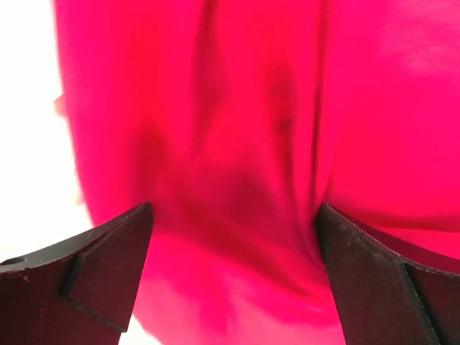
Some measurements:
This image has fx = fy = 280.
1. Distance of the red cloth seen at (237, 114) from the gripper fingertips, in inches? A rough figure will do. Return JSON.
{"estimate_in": 2}
